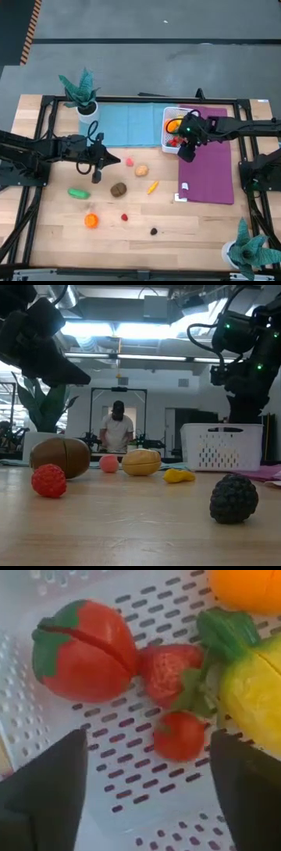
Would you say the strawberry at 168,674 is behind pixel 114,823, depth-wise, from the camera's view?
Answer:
no
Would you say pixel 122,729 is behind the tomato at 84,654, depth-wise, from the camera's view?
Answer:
yes
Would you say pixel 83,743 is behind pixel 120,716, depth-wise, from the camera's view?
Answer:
no
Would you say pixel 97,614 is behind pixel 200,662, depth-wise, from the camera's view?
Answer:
no
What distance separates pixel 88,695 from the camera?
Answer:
0.144 m
